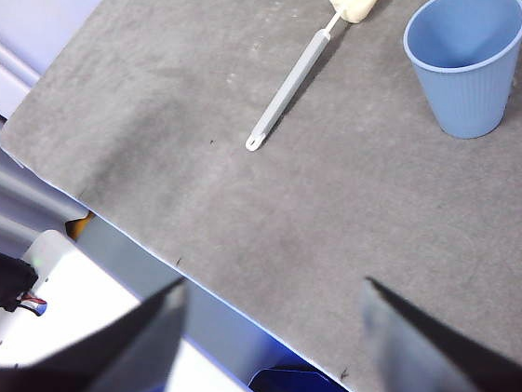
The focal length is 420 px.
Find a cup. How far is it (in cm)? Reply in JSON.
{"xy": [461, 39], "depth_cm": 35.7}
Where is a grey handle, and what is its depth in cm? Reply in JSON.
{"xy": [282, 98], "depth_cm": 49.1}
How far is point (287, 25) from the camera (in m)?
0.558
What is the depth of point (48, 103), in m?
0.748
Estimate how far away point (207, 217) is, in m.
0.479
